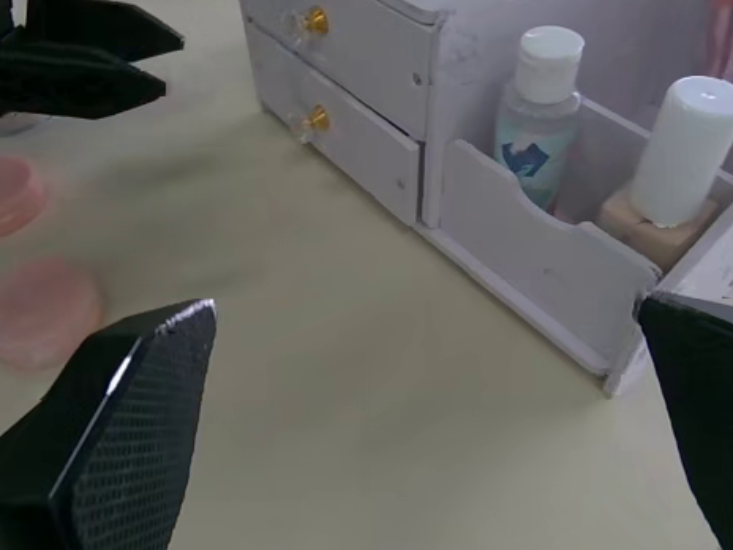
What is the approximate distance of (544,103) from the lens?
0.23 metres

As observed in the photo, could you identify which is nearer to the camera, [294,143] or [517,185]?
[517,185]

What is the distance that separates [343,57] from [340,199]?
0.269ft

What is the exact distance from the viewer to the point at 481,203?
0.26 meters

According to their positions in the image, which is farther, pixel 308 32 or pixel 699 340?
pixel 308 32

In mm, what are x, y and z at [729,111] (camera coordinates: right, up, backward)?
(110, 50, -184)

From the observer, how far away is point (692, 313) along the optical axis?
0.278ft

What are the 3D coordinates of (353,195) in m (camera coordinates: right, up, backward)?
(-0.007, 0.044, -0.341)

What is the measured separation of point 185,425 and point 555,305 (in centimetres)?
19.9

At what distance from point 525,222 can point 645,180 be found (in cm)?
5.3

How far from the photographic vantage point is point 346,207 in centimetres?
33.4

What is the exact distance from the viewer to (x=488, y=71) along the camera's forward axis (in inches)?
10.11

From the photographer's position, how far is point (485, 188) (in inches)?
10.13

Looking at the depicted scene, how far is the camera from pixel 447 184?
0.28 m

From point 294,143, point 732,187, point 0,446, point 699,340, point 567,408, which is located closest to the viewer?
point 0,446

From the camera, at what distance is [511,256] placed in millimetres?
267

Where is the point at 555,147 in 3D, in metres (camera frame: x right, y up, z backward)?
(0.073, 0.049, -0.237)

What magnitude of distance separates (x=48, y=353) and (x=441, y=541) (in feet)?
0.60

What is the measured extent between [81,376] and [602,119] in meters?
0.23

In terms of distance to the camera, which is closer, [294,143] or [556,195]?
[556,195]

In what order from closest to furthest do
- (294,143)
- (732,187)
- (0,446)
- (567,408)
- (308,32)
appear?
(0,446), (732,187), (567,408), (308,32), (294,143)

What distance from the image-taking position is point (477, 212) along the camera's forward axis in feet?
0.89

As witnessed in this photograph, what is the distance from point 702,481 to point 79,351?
0.270 feet
